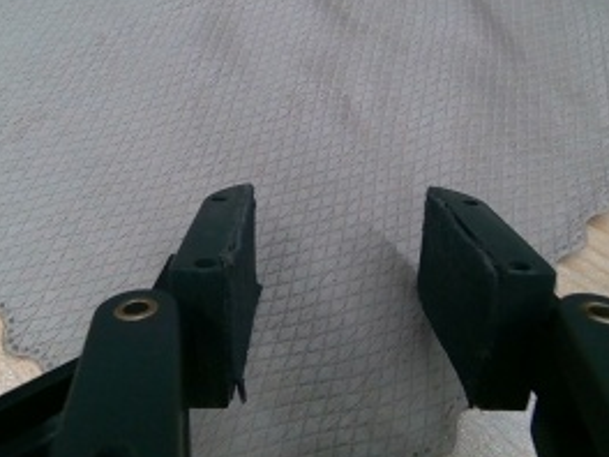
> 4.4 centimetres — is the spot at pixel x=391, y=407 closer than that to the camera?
No.
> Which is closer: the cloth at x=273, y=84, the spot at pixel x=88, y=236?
The spot at pixel x=88, y=236.
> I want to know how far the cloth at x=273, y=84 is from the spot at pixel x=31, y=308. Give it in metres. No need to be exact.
Roughly 0.08 metres.
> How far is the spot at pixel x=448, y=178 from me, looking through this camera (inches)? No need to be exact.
Roughly 5 inches.
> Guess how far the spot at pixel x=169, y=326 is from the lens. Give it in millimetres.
Roughly 64 millimetres.
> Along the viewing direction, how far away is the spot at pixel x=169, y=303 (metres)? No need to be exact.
Roughly 0.07 metres.
